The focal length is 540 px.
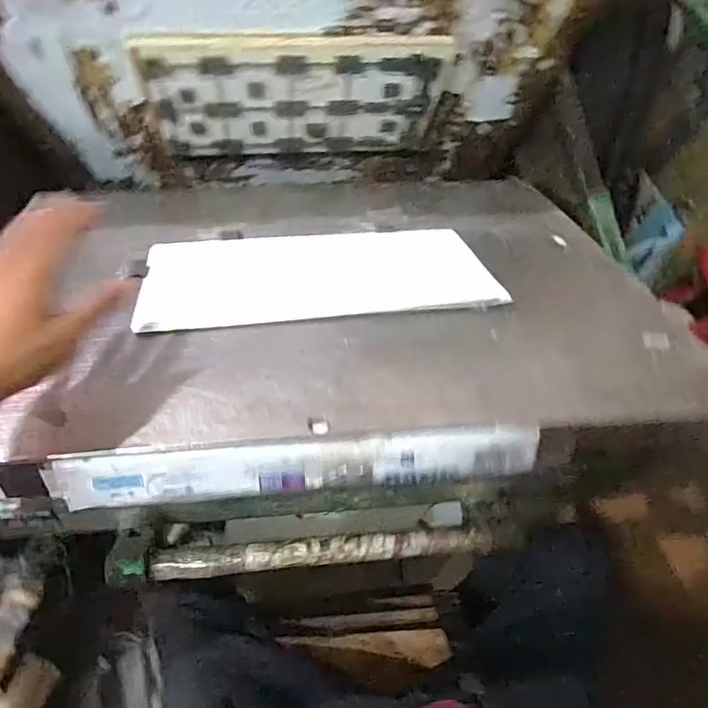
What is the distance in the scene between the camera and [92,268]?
1.896ft

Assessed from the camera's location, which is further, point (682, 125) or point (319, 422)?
point (682, 125)

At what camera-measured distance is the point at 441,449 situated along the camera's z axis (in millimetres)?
415

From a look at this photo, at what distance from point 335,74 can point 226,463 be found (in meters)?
0.546

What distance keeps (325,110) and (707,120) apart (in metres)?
0.912

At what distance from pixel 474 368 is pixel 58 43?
2.014 feet

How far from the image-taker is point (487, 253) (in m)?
0.635

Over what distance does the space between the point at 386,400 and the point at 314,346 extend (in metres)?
0.088

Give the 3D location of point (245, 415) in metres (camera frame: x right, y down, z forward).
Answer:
(-0.084, 0.048, 0.413)

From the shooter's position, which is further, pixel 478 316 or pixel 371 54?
pixel 371 54

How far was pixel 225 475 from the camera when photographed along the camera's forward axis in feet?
1.294

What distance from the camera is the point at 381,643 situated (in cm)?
58.8

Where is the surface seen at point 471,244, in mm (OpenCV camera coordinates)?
(136, -127, 653)

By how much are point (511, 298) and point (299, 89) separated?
413mm

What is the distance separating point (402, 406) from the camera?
42.7 cm

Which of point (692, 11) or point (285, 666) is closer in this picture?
point (285, 666)

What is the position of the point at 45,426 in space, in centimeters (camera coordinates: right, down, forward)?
(-22.9, 5.4, 38.9)

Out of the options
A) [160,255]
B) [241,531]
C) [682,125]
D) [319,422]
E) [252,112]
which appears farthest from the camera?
[682,125]

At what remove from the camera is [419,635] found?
1.948 feet

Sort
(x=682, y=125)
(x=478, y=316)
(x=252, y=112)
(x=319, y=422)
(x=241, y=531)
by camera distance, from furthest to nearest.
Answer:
(x=682, y=125), (x=241, y=531), (x=252, y=112), (x=478, y=316), (x=319, y=422)

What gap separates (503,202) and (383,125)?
0.207m

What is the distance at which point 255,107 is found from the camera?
74.7cm

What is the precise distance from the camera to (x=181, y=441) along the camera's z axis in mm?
392
